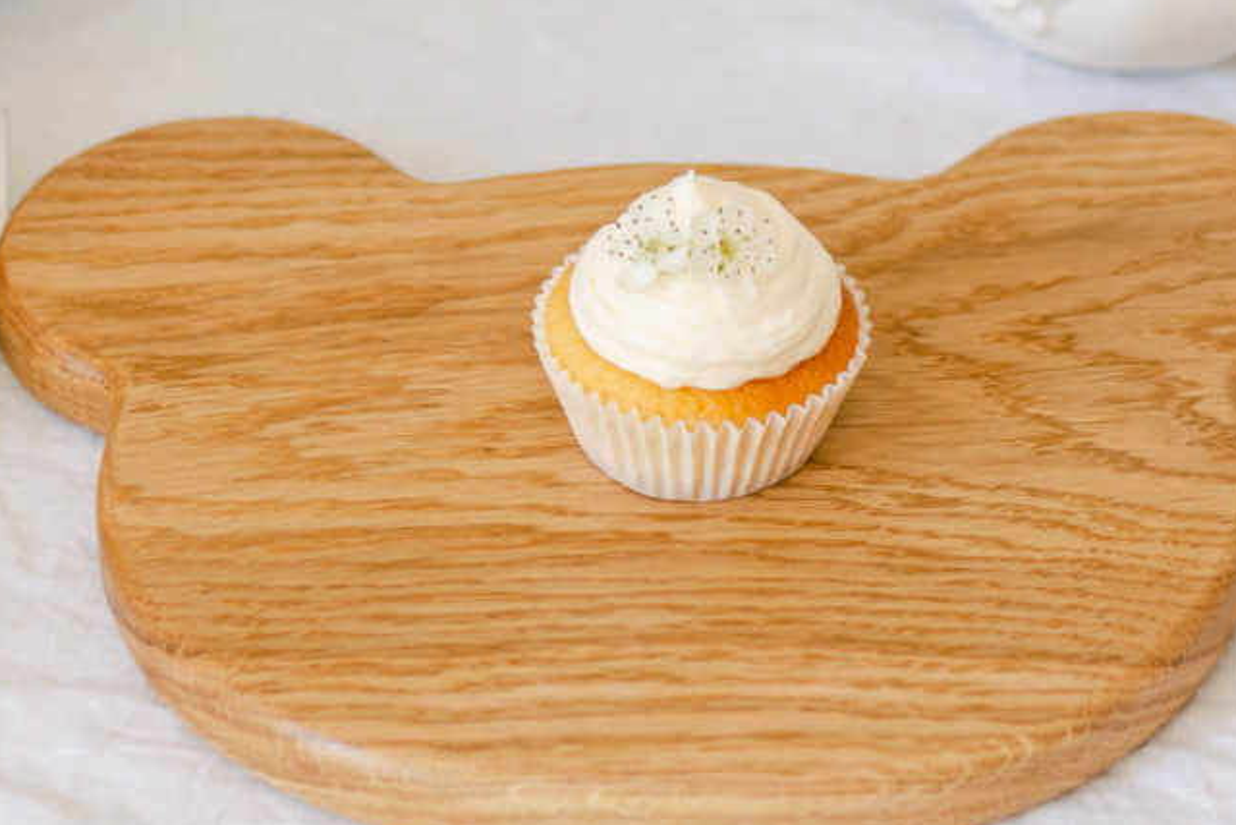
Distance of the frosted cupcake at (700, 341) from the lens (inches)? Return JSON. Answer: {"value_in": 33.9}
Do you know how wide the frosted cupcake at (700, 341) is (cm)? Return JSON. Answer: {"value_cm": 6.4}
